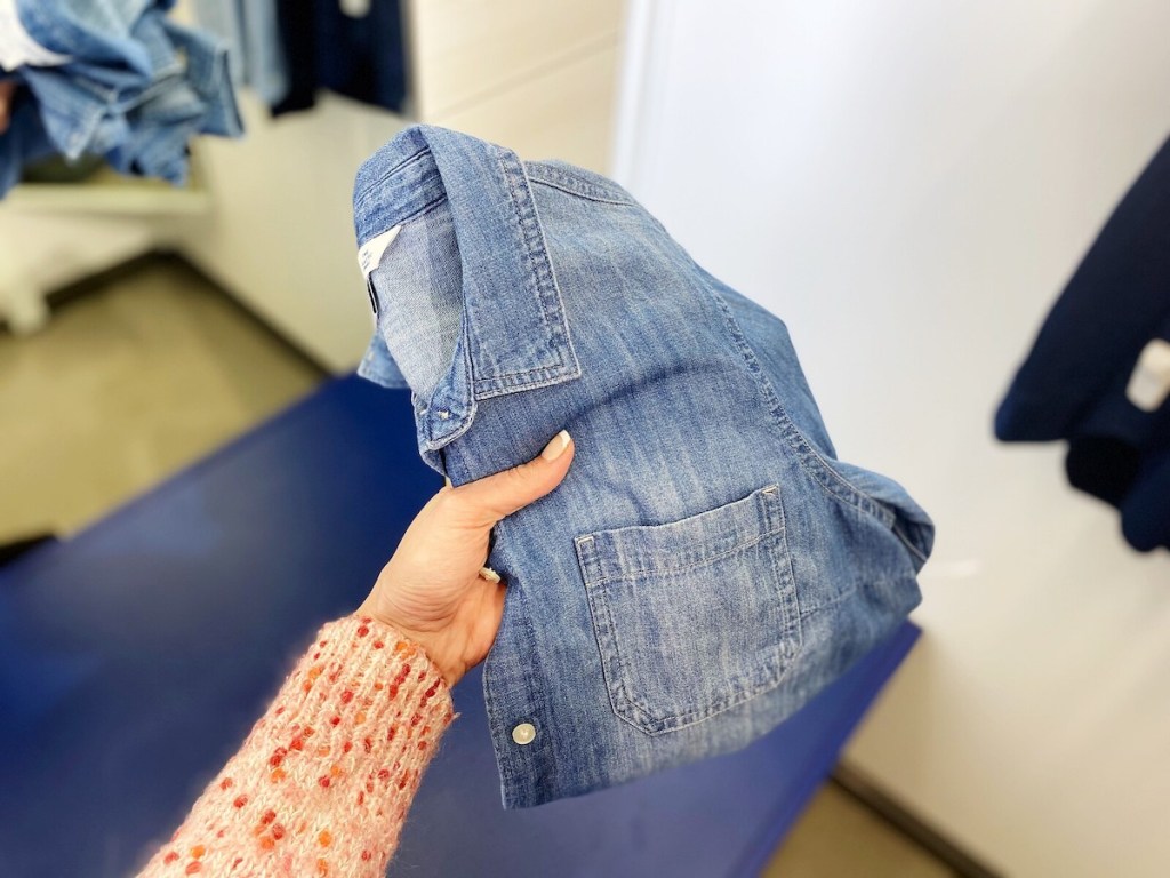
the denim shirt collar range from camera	0.49 meters
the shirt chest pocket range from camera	0.56 meters
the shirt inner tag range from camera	0.51 meters
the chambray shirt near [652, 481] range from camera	0.54 meters
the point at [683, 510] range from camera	0.55 meters
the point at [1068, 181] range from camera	0.68 meters
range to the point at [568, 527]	0.53 meters
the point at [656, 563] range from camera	0.54 meters
